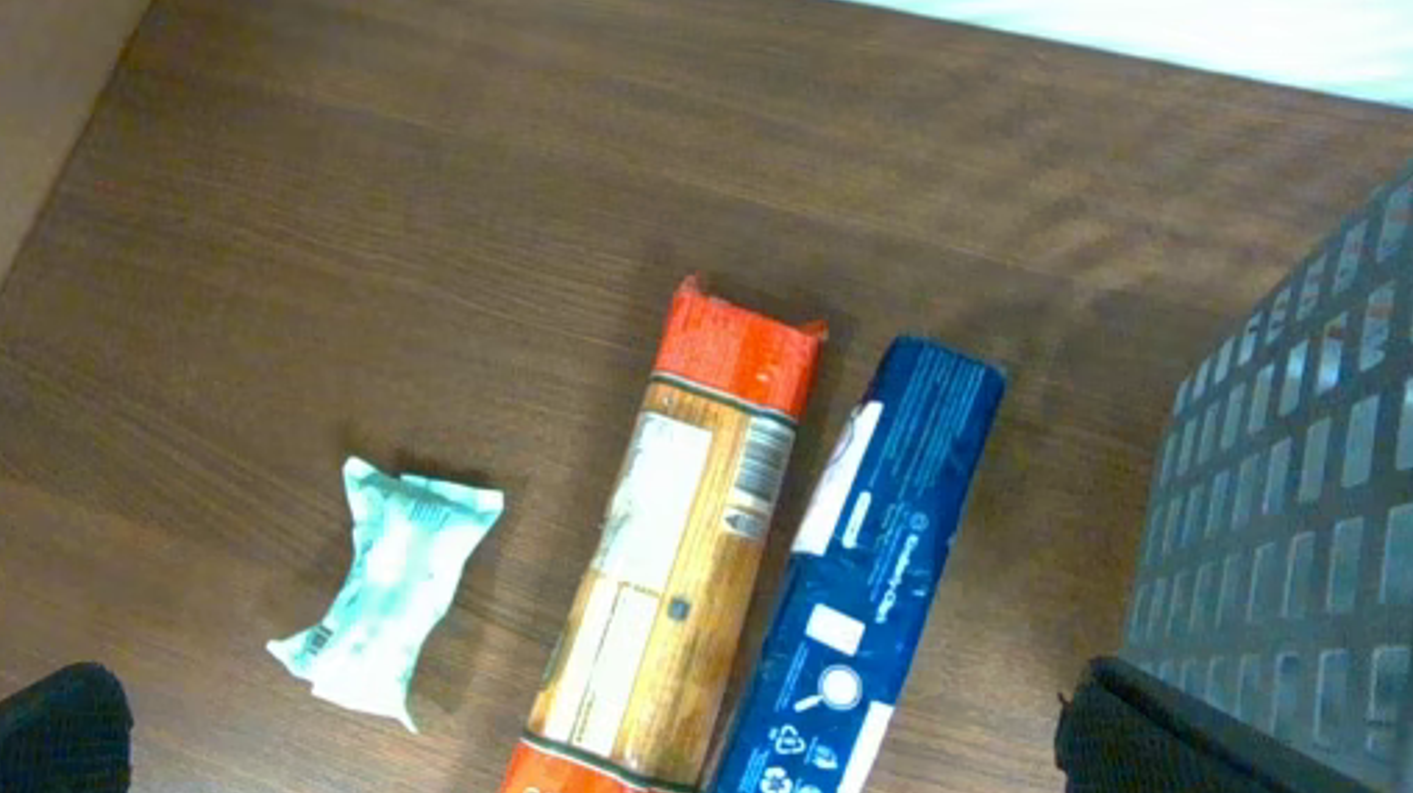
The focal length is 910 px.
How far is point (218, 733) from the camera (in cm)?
46.1
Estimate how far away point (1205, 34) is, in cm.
49.2
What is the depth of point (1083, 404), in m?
0.464
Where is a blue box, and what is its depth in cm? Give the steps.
Pixel: (885, 507)
Edge pixels: (779, 605), (911, 656)
Apparent size = sqrt((911 - 779)**2 + (656 - 605)**2) = 142 px
True size ~ 5.8 cm
Distance from the camera = focal length * true size / apparent size = 910 * 5.8 / 142 = 37.2 cm
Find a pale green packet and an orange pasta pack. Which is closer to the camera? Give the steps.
Pale green packet: pixel (421, 518), depth ~ 45.0 cm
Orange pasta pack: pixel (613, 749), depth ~ 40.6 cm
Comparison: 40.6 < 45.0
Closer to the camera: orange pasta pack
